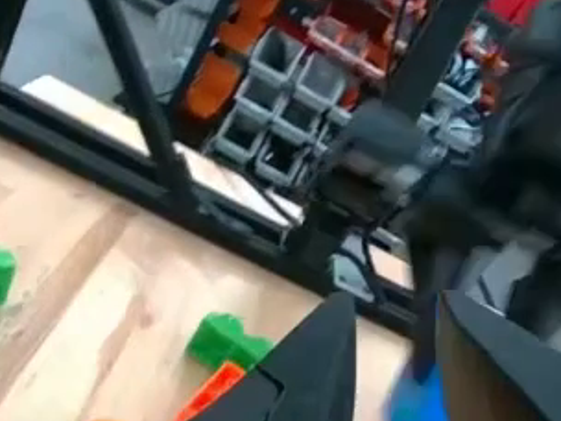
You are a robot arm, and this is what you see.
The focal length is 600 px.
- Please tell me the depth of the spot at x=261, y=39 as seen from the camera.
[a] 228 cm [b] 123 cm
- [a]
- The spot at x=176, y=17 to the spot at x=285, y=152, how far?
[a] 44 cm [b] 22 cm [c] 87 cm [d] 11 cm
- [c]
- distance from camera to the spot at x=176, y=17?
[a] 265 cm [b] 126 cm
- [a]
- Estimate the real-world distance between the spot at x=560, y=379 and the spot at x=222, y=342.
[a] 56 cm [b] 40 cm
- [b]
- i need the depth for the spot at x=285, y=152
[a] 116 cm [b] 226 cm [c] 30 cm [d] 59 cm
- [b]
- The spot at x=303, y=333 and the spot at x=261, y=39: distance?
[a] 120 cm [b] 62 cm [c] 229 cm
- [c]
